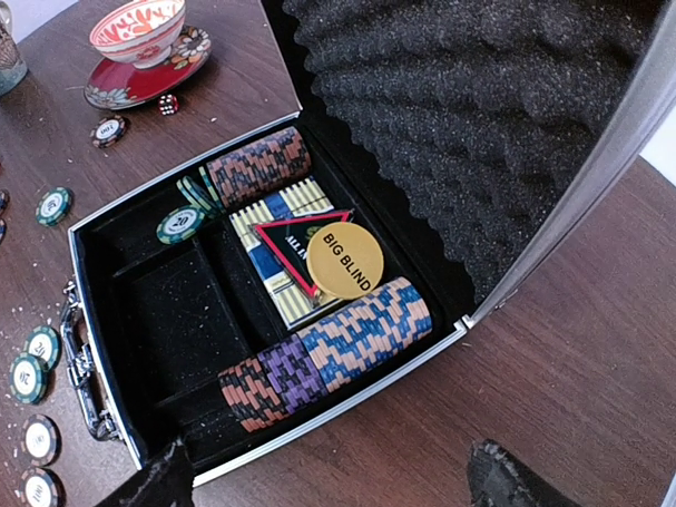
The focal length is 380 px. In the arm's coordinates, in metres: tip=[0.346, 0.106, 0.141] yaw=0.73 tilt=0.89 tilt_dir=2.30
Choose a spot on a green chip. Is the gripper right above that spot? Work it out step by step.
Green chip: at (28, 379)
Where the gripper would land: (329, 455)
Offset right in the picture ≈ -0.228 m
Offset up in the picture ≈ 0.030 m
Picture right, in the arm's axes = (cos(yaw), sin(yaw)) = (cos(0.73), sin(0.73)) = (0.745, 0.667)
Picture up, in the arm's axes = (-sin(yaw), cos(yaw)) = (-0.667, 0.745)
Move = offset right × picture right + offset up × picture up = -0.228 × (0.745, 0.667) + 0.030 × (-0.667, 0.745) = (-0.190, -0.130) m
Target = tip + move = (0.346, 0.106) + (-0.190, -0.130) = (0.156, -0.024) m
Length of the move = √((-0.190)² + (-0.130)²) = 0.230 m
Lined up (within 0.02 m)? 0.230 ≥ 0.02, so no
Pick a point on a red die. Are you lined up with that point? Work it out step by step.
Red die: at (167, 103)
Where the gripper would land: (329, 455)
Offset right in the picture ≈ -0.154 m
Offset up in the picture ≈ 0.296 m
Picture right, in the arm's axes = (cos(yaw), sin(yaw)) = (cos(0.73), sin(0.73)) = (0.745, 0.667)
Picture up, in the arm's axes = (-sin(yaw), cos(yaw)) = (-0.667, 0.745)
Move = offset right × picture right + offset up × picture up = -0.154 × (0.745, 0.667) + 0.296 × (-0.667, 0.745) = (-0.312, 0.118) m
Target = tip + move = (0.346, 0.106) + (-0.312, 0.118) = (0.034, 0.224) m
Length of the move = √((-0.312)² + 0.118²) = 0.334 m
Lined up (within 0.02 m)? 0.334 ≥ 0.02, so no
